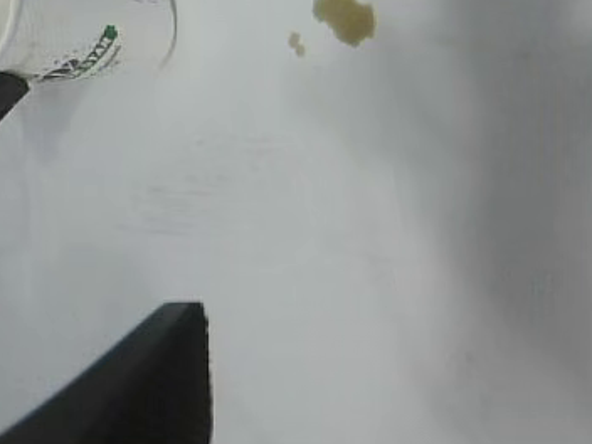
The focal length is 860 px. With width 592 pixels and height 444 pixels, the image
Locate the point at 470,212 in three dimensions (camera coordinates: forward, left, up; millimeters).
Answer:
(376, -77, 4)

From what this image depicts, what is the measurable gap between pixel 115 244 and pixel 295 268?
0.14 meters

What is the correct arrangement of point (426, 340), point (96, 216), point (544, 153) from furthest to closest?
point (96, 216) > point (426, 340) > point (544, 153)

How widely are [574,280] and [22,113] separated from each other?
391 mm

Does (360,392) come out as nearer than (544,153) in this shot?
No

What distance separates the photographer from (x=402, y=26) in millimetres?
386

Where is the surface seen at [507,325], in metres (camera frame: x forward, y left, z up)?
(0.371, -0.091, -0.045)

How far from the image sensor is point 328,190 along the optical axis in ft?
1.40

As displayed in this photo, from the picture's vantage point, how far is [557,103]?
341 millimetres

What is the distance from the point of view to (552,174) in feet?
1.14

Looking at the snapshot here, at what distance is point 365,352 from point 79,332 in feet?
0.73

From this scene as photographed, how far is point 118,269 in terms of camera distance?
1.777 feet

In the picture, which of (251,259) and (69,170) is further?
(69,170)

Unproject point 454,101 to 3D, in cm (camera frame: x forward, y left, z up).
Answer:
(37.3, -7.0, 5.3)

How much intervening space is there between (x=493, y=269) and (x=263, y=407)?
0.16m

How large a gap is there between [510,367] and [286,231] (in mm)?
137

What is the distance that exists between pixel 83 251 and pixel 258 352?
0.498 feet

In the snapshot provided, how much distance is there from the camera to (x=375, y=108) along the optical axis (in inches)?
15.82

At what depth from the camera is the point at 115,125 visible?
1.739 ft

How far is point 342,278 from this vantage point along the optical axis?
0.43 m

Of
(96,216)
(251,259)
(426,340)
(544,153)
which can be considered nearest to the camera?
(544,153)

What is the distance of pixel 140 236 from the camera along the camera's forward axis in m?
0.53

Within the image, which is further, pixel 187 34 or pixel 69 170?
pixel 69 170
